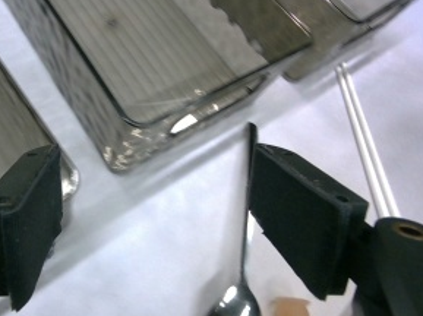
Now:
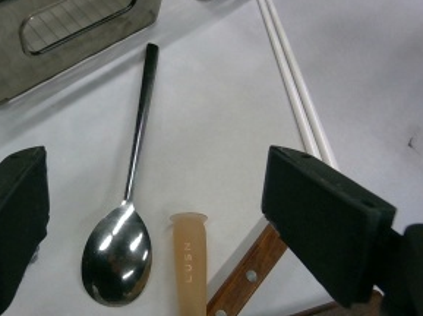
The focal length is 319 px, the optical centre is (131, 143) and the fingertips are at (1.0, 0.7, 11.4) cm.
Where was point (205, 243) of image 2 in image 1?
out of view
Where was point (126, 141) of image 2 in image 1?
[233, 217]
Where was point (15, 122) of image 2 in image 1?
[137, 188]
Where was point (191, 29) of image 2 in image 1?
[283, 111]
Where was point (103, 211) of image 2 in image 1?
[219, 284]
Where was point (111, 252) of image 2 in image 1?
out of view
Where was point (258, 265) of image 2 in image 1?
out of view
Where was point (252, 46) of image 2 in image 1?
[337, 133]
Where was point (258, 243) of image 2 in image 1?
out of view
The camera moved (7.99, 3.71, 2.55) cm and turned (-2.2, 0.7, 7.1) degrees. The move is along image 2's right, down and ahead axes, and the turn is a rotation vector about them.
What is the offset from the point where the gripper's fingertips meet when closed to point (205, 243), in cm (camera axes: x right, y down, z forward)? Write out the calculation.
Same point in image 1: out of view, so can't triangulate
Depth by eye ≈ 17.1 cm
Right of the camera = (x − centre x) × depth ÷ focal length = (205 − 131) × 17.1 ÷ 319 = 4.0 cm
Down from the camera = (y − centre y) × depth ÷ focal length = (243 − 143) × 17.1 ÷ 319 = 5.4 cm
Offset = (right, down, depth) − fingertips = (4.0, 5.4, 17.1) − (1.0, 0.7, 11.4) = (3.0, 4.7, 5.7) cm
Between the fingers? no
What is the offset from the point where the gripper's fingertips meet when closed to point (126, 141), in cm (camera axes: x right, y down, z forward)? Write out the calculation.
Same point in image 1: (233, 217)
Lens distortion: small
Corrected for the turn = (233, 217) rotated by (2.2, -0.7, -7.1) degrees = (236, 191)
Parallax in x = 236 − 126 = 110 px
Pixels from centre = 236 − 131 = 105 px
Depth = (focal length × move right − pixels from centre × move ahead) ÷ parallax = (319 × 7.99 − 105 × 2.55) ÷ 110 = (2548.81 − 267.75) ÷ 110 = 2281.06 ÷ 110 = 20.7 cm
Right of the camera = (x − centre x) × depth ÷ focal length = (126 − 131) × 20.7 ÷ 319 = -0.3 cm
Down from the camera = (y − centre y) × depth ÷ focal length = (141 − 143) × 20.7 ÷ 319 = -0.1 cm
Offset = (right, down, depth) − fingertips = (-0.3, -0.1, 20.7) − (1.0, 0.7, 11.4) = (-1.3, -0.8, 9.3) cm
Between the fingers? no
